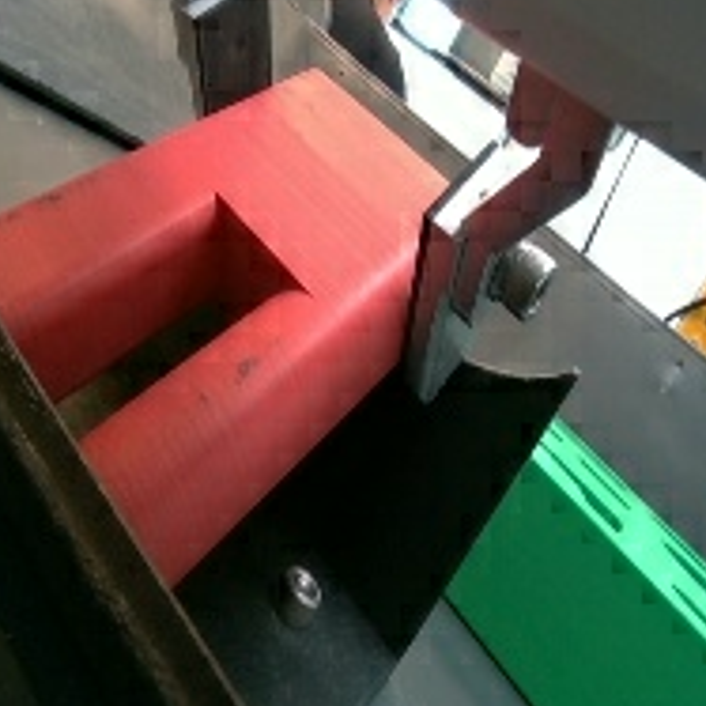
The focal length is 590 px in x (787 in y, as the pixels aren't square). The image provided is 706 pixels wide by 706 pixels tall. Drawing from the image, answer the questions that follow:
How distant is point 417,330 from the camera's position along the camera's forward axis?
0.129 meters

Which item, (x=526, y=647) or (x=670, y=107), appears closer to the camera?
(x=670, y=107)

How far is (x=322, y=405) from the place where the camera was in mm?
114

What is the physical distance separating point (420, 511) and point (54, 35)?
0.302 metres

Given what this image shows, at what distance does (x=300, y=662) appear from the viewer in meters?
0.122

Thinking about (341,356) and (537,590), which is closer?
(341,356)

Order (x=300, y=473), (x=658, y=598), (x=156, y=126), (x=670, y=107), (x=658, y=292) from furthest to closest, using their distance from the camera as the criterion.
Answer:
(x=658, y=292)
(x=156, y=126)
(x=658, y=598)
(x=300, y=473)
(x=670, y=107)

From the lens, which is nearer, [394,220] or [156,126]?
[394,220]

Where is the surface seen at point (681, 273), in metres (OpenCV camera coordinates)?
(1.182, -0.215, 2.236)

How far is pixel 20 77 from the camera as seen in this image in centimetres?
29.7

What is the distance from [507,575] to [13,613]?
159mm

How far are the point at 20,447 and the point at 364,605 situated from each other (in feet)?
0.344

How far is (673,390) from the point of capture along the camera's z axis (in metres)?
0.520

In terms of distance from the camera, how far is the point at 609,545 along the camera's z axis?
19.3 cm

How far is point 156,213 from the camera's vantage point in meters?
0.118

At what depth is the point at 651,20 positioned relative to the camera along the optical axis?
0.222ft

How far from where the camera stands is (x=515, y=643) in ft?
0.663

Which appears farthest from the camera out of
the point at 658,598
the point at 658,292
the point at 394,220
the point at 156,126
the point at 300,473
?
the point at 658,292

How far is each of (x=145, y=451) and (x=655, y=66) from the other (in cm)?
7.8

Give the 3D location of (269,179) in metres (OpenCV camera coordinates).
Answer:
(-0.019, -0.030, 0.133)

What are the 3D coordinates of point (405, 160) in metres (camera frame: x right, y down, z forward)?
(0.013, -0.037, 0.153)
